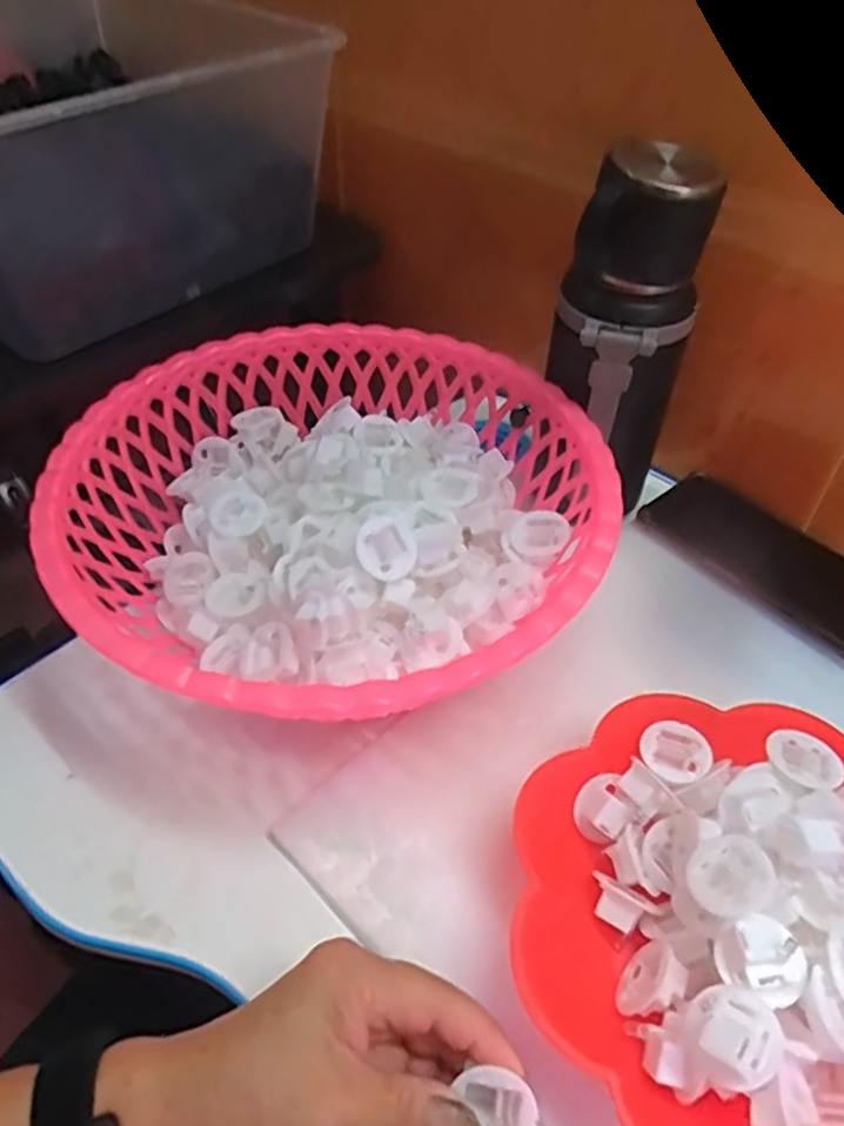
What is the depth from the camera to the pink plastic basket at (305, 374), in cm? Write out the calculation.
Edges: (30, 520), (622, 520)
Actual size across the view ≈ 34.5 cm
Size in pixels = 622 - 30 = 592 px
Focal length ≈ 770 px
Distance = focal length × actual size / size in pixels = 770 × 34.5 / 592 = 44.9 cm
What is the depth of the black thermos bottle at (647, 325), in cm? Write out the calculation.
Edges: (721, 170), (625, 512)
Actual size across the view ≈ 21.4 cm
Size in pixels = √((721 - 625)² + (512 - 170)²) = 355 px
Distance = focal length × actual size / size in pixels = 770 × 21.4 / 355 = 46.4 cm
